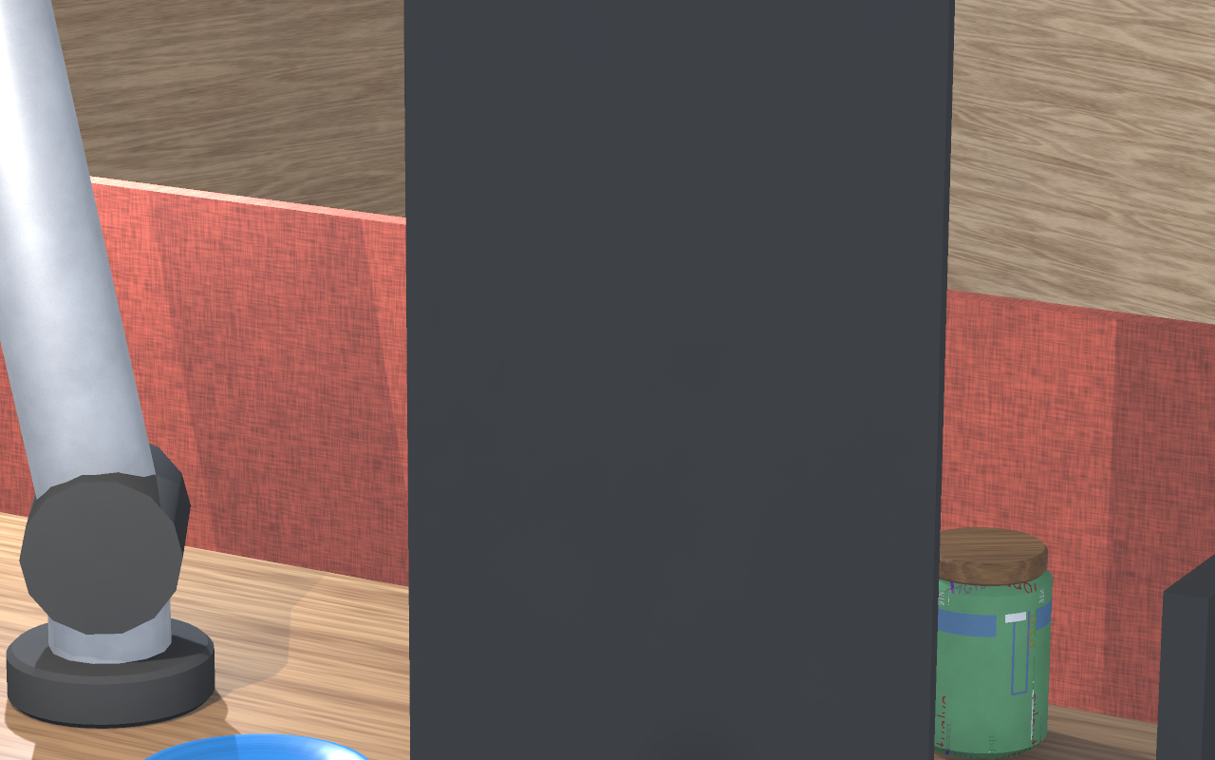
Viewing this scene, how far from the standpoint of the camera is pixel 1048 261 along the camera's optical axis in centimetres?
606.0

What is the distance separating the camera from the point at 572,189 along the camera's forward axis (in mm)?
2066

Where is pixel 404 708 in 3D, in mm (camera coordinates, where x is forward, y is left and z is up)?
(2572, 131, -212)

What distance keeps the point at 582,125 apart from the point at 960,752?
1.989ft

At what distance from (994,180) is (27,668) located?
374.4 cm

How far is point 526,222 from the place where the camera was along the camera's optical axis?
207.1 cm

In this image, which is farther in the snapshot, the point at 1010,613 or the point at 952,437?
the point at 952,437

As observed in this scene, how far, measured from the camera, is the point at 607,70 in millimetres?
2050

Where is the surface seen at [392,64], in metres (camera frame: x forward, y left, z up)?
(5.655, 0.305, 0.448)

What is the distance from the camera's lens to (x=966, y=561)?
2455mm

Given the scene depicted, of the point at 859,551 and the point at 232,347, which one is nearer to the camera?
the point at 859,551

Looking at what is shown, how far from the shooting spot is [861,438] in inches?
82.59

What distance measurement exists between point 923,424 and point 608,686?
0.725ft

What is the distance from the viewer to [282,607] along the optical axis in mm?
2769

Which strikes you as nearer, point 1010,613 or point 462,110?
point 462,110

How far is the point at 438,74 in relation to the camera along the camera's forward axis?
2.052 metres

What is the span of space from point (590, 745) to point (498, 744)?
0.163 ft
